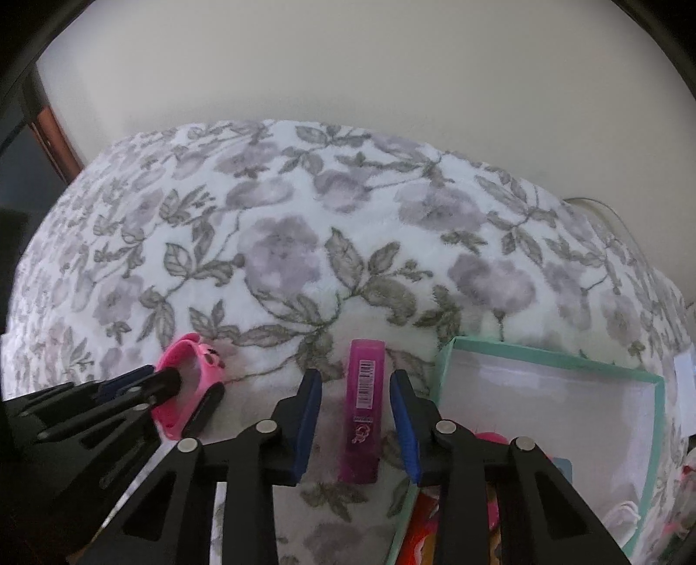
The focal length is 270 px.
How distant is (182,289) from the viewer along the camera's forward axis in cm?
17.5

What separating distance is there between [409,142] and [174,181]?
274 millimetres

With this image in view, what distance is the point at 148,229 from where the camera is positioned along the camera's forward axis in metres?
0.21

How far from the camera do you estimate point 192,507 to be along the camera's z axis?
42 millimetres

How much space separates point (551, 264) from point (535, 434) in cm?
13.9

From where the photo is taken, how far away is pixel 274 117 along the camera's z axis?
30.2 centimetres

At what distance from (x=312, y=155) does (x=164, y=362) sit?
227 mm

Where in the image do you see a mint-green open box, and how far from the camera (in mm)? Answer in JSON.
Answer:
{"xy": [444, 361], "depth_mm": 125}

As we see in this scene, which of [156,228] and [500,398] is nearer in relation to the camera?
[500,398]

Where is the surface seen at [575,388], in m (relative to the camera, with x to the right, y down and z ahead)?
(0.157, 0.058, 0.134)

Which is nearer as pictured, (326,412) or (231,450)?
(231,450)

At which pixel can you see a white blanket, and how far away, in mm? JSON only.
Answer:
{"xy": [305, 244], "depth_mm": 188}

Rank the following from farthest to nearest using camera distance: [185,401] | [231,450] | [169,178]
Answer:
[169,178]
[185,401]
[231,450]

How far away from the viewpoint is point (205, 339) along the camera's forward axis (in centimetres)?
15.9

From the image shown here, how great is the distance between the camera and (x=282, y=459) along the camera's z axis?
6.5 cm

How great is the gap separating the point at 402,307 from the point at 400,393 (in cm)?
7.5

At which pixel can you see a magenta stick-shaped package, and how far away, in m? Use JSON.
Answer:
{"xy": [363, 409], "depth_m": 0.131}

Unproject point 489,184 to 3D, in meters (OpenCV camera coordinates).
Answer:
(0.133, -0.119, 0.218)

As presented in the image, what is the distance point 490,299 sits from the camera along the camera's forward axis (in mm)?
167

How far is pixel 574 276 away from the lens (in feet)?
0.57
